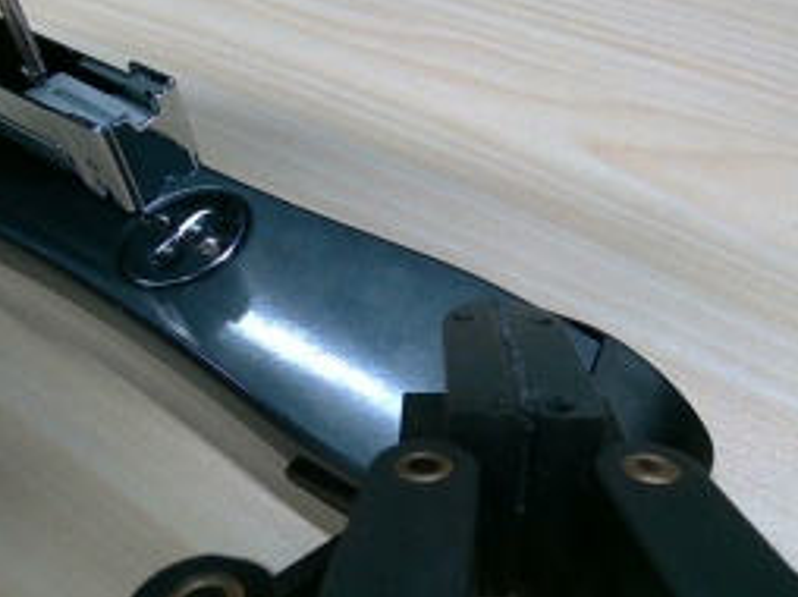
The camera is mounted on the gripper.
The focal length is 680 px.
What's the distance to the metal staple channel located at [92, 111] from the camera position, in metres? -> about 0.12 m
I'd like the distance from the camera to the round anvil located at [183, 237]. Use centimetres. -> about 13 cm
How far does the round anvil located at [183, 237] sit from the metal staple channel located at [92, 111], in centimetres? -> about 3 cm
